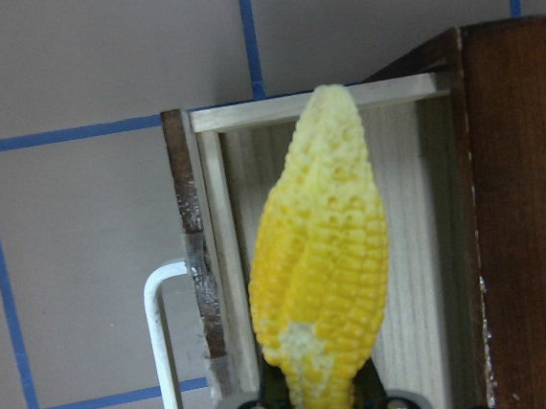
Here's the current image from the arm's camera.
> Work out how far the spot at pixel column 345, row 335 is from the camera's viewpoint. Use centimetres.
13.1 cm
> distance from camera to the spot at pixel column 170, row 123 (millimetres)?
199 mm
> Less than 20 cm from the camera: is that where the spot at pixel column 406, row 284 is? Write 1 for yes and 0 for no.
0
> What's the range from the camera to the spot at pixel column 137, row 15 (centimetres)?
37.2 cm
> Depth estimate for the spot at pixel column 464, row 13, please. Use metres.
0.395 m
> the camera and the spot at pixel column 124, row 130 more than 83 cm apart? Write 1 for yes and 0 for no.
0
